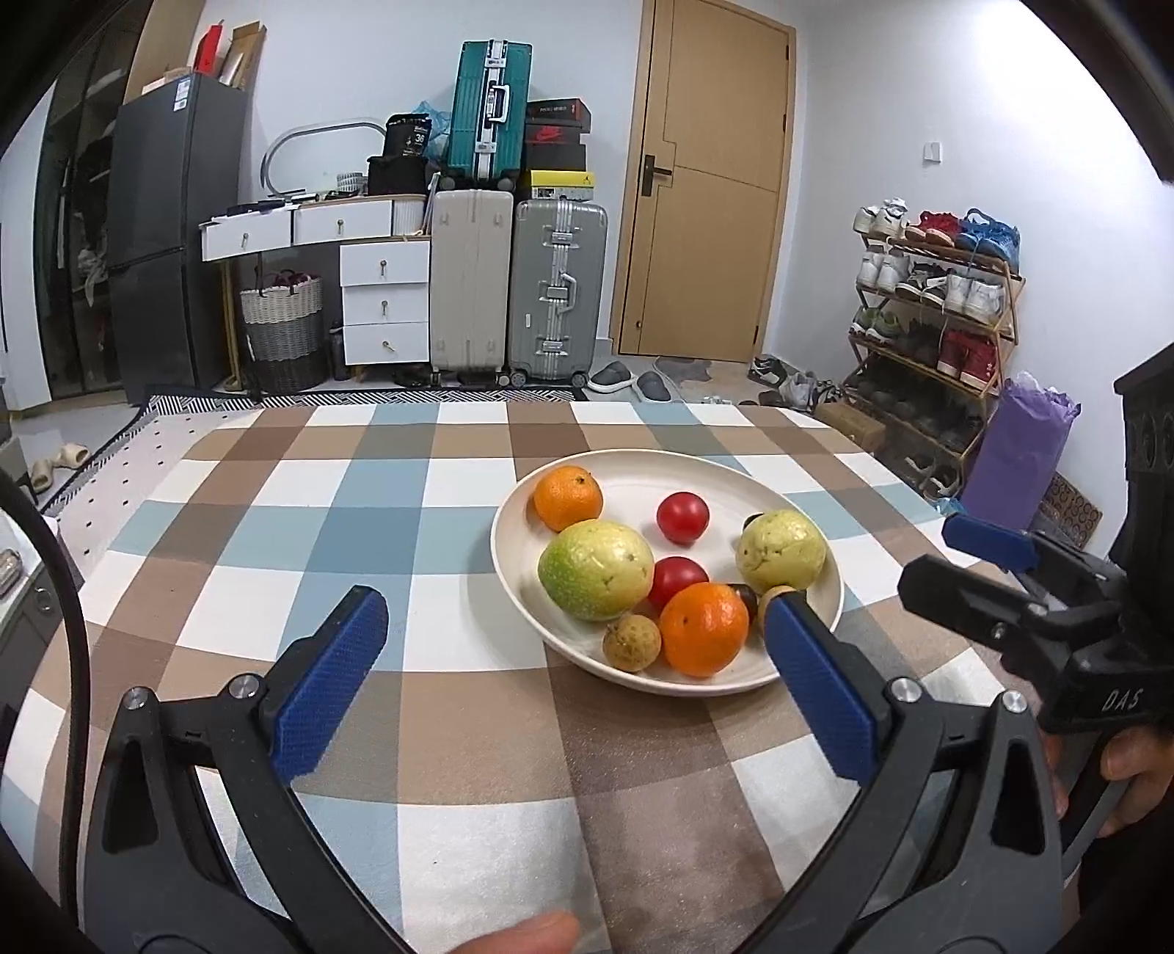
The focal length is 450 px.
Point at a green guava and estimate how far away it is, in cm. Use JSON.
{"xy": [596, 569], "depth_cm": 18.5}
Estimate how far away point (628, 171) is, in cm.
210.3
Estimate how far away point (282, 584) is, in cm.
20.3
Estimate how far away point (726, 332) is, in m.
2.74
